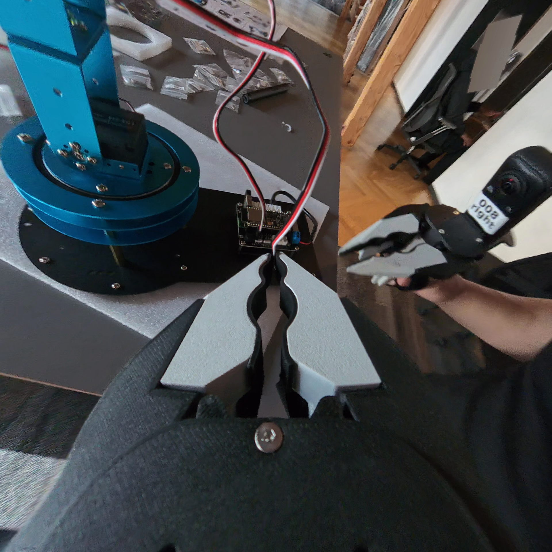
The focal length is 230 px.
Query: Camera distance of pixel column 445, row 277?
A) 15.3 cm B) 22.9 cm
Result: B) 22.9 cm
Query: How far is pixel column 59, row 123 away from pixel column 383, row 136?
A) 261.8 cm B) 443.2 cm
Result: B) 443.2 cm
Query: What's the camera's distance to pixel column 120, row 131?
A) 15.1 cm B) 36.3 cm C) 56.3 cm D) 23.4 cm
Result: A) 15.1 cm
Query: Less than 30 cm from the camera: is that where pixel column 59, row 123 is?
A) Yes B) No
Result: A) Yes
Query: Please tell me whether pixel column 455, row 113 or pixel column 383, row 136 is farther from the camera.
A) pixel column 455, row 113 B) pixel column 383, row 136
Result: B) pixel column 383, row 136
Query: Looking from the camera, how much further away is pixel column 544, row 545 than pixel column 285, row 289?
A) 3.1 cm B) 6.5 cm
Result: B) 6.5 cm
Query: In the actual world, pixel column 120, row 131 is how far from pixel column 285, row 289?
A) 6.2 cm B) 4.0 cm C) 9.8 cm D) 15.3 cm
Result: D) 15.3 cm
